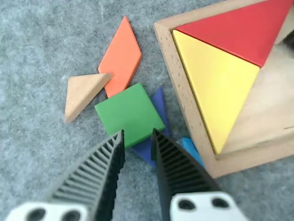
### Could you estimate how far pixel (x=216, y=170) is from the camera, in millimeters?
136 mm.

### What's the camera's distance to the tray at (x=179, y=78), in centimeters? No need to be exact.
15 cm.

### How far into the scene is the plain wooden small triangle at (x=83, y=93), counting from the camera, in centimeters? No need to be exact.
15 cm.

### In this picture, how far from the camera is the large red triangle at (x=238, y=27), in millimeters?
155 mm.

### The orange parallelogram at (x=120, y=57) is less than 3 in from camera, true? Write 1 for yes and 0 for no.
0

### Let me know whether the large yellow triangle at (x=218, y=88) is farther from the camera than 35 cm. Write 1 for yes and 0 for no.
0

